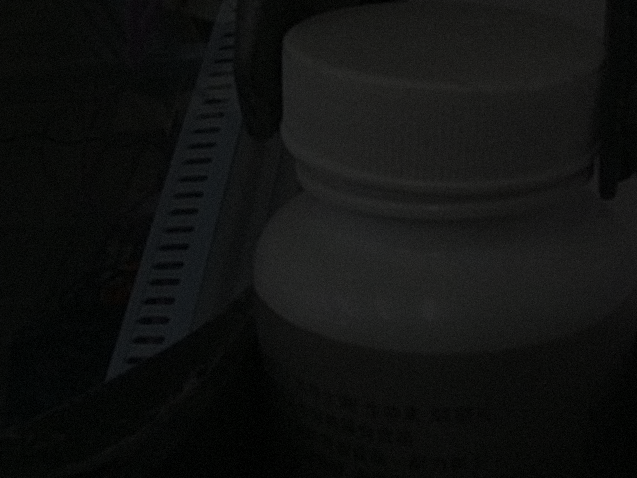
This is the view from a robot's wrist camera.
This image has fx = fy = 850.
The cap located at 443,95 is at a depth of 0.09 m.
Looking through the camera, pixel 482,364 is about 0.09 m away.
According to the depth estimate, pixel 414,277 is 0.09 m from the camera.
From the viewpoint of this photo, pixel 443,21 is 0.11 m away.
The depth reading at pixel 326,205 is 0.10 m.
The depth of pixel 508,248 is 0.09 m.
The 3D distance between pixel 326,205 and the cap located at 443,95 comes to 0.02 m.
